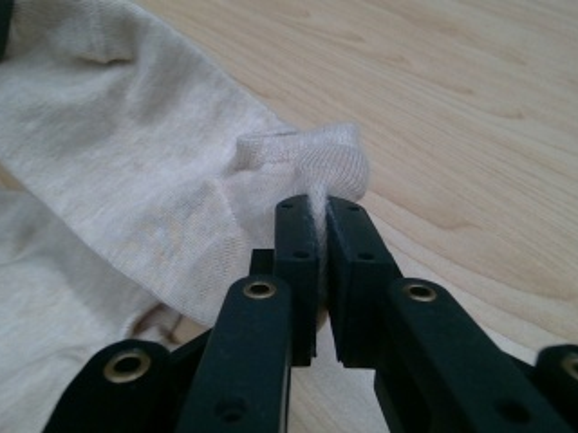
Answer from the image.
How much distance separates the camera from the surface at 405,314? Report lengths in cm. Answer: Approximately 6.3 centimeters
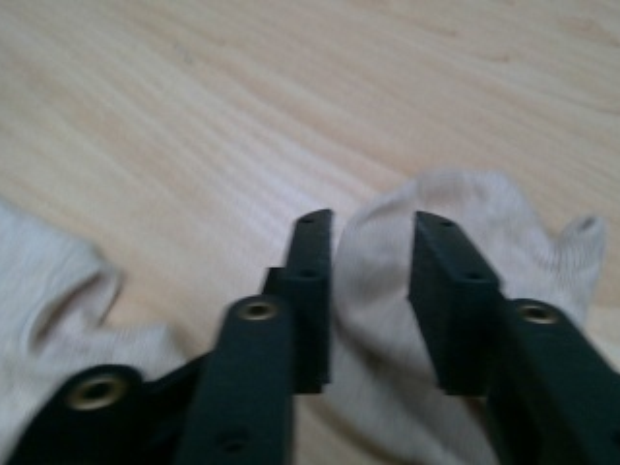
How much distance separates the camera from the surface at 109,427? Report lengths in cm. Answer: Approximately 5.5 centimeters
